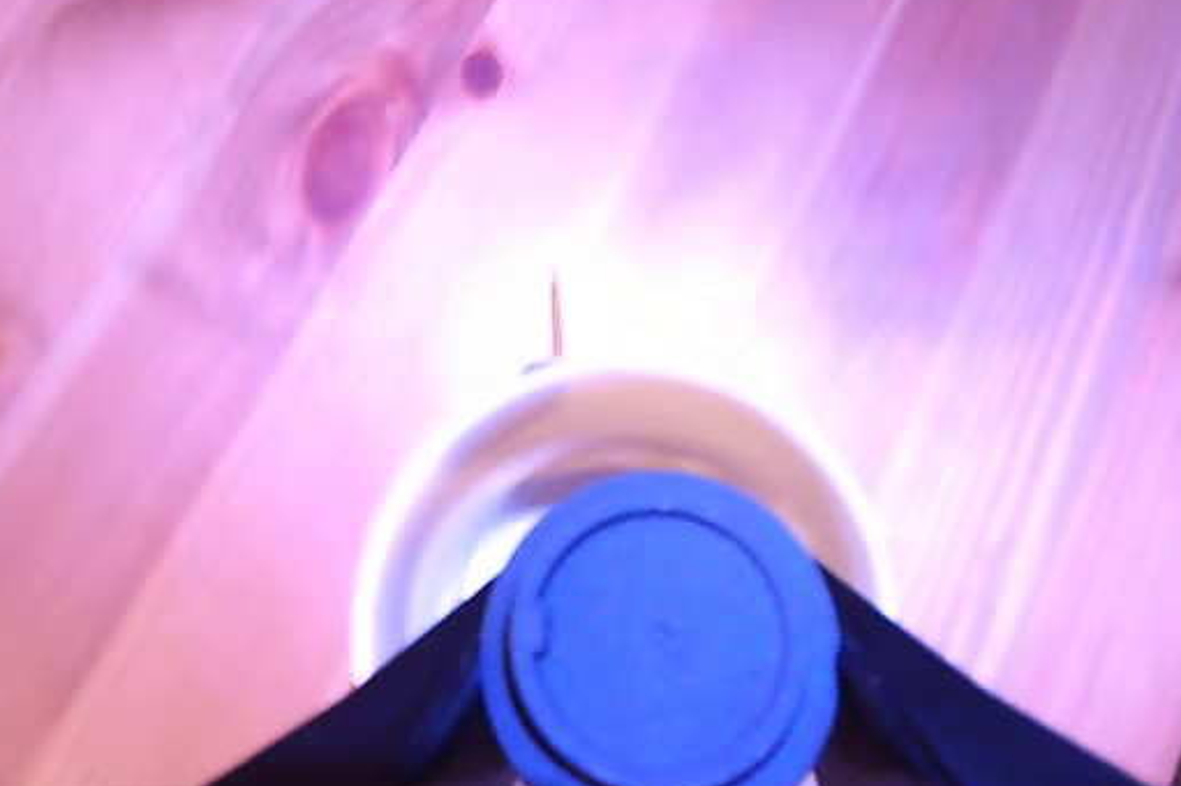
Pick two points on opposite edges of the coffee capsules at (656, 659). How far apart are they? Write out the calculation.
True size: about 3.5 cm
Edge pixels: (479, 650), (835, 669)
Size in pixels = sqrt((835 - 479)^2 + (669 - 650)^2) = 357 px
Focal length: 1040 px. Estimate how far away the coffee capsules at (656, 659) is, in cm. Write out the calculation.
Depth = focal length * true size / size in pixels = 1040 * 3.5 / 357 = 10.2 cm
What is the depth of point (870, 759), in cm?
9.4
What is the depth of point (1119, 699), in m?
0.240
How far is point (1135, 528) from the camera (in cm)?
25.0
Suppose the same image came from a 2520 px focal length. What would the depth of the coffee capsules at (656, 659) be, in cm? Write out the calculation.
Depth = focal length * true size / size in pixels = 2520 * 3.5 / 357 = 24.7 cm
